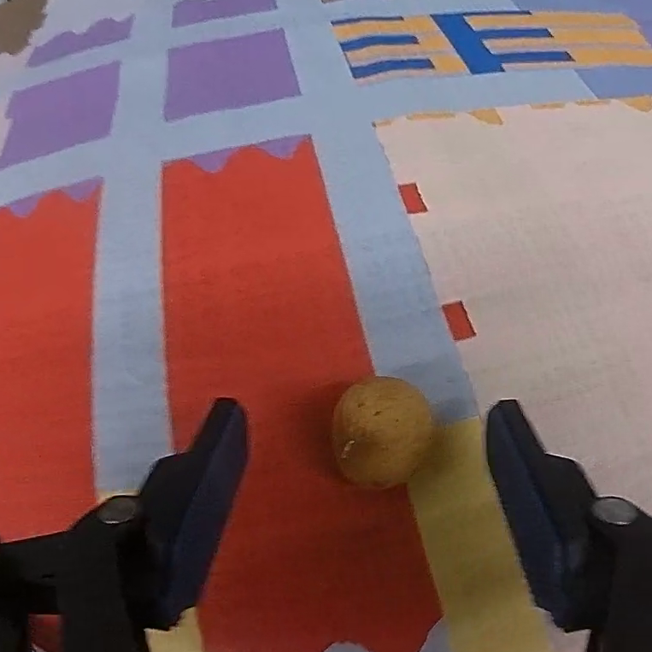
Not the length, the width: how wide is the small brown fruit seen at (383, 419) (millimetres)?
24 millimeters.
Out of the small brown fruit seen at (383, 419) and the patchwork-printed cloth seen at (478, 160), which one is the farther away?
The patchwork-printed cloth.
